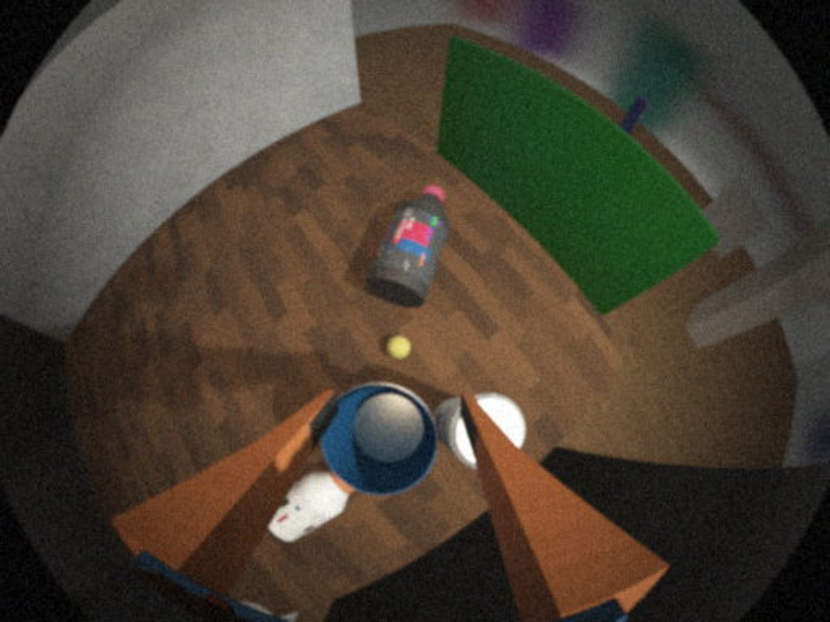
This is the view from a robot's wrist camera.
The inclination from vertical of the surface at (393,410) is 90 deg.
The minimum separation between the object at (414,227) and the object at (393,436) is 9.8 centimetres.
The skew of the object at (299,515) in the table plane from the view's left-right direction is 40 deg.
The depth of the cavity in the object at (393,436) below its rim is 10.5 centimetres.
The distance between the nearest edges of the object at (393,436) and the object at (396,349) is 3.8 centimetres.
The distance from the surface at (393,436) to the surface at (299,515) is 13.4 centimetres.
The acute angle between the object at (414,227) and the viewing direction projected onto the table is 13 deg.
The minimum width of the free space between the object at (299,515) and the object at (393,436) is 2.2 centimetres.
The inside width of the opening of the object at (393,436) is 8.3 centimetres.
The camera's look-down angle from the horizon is 71 deg.
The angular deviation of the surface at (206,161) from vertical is 0 deg.
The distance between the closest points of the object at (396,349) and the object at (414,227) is 3.8 centimetres.
